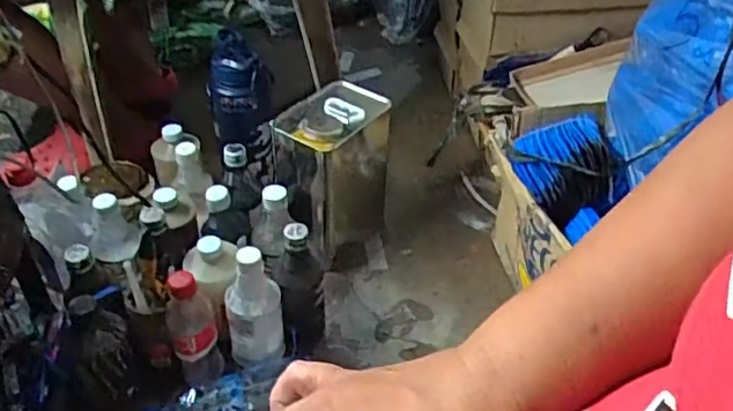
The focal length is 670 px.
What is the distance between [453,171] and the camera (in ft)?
3.820

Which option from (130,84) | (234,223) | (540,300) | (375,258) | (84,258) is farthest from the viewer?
(130,84)

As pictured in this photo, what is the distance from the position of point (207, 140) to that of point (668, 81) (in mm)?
852

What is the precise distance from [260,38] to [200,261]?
90.8cm

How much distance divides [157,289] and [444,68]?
83.3 cm

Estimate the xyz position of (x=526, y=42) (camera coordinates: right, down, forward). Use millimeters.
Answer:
(258, -264, 1085)

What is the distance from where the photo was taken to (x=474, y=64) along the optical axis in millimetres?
1168

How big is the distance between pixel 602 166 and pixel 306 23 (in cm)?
53.2

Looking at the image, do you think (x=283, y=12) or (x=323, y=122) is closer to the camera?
(x=323, y=122)

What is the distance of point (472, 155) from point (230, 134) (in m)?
0.412

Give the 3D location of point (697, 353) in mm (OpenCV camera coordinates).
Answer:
(86, 38, 174)

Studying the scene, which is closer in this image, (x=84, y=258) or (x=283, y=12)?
(x=84, y=258)

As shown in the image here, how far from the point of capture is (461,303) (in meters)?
0.982

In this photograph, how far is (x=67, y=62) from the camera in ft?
3.241

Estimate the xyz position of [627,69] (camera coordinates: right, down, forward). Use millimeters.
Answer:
(318, -166, 820)

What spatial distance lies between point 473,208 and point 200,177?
0.449 m

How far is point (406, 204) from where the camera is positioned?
1181 millimetres

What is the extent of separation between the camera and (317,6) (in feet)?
3.464

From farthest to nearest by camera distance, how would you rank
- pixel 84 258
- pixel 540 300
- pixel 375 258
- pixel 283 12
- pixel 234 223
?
pixel 283 12 > pixel 375 258 > pixel 234 223 > pixel 84 258 > pixel 540 300

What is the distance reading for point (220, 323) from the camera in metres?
0.865

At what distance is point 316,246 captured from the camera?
1042 mm

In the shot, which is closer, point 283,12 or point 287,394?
point 287,394

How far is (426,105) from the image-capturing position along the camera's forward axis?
4.633 feet
